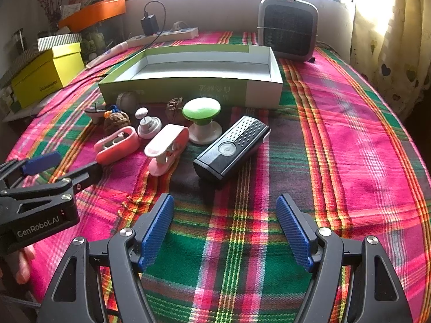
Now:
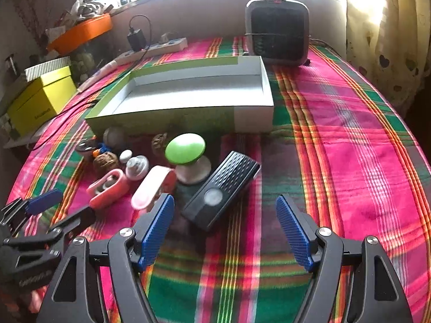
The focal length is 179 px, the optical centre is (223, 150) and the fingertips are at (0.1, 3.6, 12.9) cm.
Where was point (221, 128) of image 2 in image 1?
[231, 103]
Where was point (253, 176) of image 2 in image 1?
[263, 137]
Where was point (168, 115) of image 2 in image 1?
[183, 85]
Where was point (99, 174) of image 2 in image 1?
[108, 133]
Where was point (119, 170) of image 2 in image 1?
[132, 127]
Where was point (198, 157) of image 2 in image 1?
[212, 117]
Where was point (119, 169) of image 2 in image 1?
[131, 127]
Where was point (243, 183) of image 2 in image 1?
[254, 141]
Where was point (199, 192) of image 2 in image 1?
[212, 145]
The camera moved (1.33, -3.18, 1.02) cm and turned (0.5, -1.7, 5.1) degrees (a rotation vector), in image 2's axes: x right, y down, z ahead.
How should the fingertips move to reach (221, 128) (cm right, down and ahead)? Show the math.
Same point in image 1: (231, 103)
Lens distortion: too large to triangulate
Depth by eye ≈ 18.2 cm
Right of the camera = (x - centre x) * depth / focal length = (221 - 223) * 18.2 / 179 = -0.2 cm
Down from the camera = (y - centre y) * depth / focal length = (128 - 150) * 18.2 / 179 = -2.2 cm
Offset = (right, down, depth) - fingertips = (-0.2, -2.2, 18.2) - (0.1, 3.6, 12.9) = (-0.3, -5.8, 5.3) cm
Between the fingers? no
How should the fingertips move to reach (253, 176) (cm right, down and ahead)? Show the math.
Same point in image 1: (263, 137)
Lens distortion: small
Without the rotation = (263, 137) rotated by (-0.5, 1.7, -5.1) degrees = (267, 135)
Disparity in y = 135 - 176 = -41 px
Pixels from centre = 135 - 150 = -15 px
Depth = (focal length * move down - pixels from centre * move ahead) / disparity = (179 * (-3.18) - (-15) * 1.02) / (-41) = (-569.22 - (-15.3)) / (-41) = -553.92 / (-41) = 13.5 cm
Right of the camera = (x - centre x) * depth / focal length = (253 - 223) * 13.5 / 179 = 2.3 cm
Down from the camera = (y - centre y) * depth / focal length = (176 - 150) * 13.5 / 179 = 2.0 cm
Offset = (right, down, depth) - fingertips = (2.3, 2.0, 13.5) - (0.1, 3.6, 12.9) = (2.2, -1.6, 0.6) cm
Between the fingers? maybe
